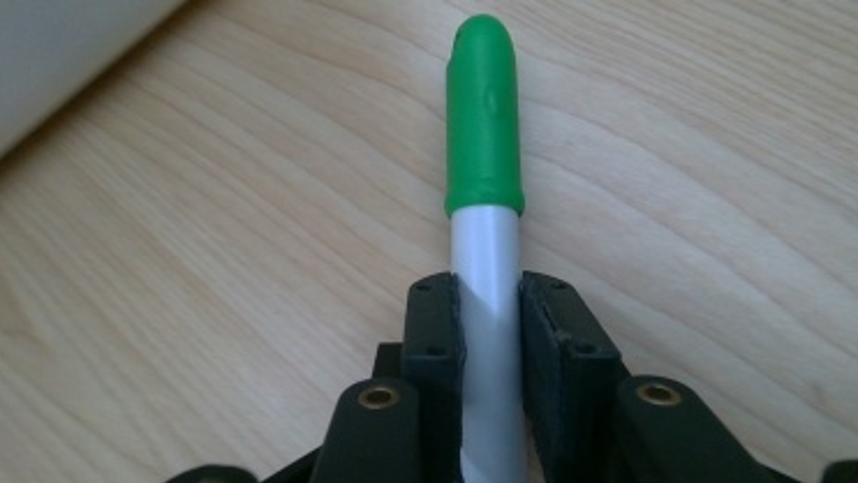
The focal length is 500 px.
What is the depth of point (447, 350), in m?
0.07
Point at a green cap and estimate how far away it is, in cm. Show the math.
Position in the image: (482, 102)
Edges: (446, 117), (516, 114)
Size in the image = √((516 - 446)² + (117 - 114)²) = 70 px
Actual size ≈ 1.3 cm
Depth = focal length · actual size / size in the image = 500 · 1.3 / 70 = 9.3 cm
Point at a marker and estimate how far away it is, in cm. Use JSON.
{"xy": [482, 204], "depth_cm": 9.3}
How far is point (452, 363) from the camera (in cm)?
7.2
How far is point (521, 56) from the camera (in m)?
0.13
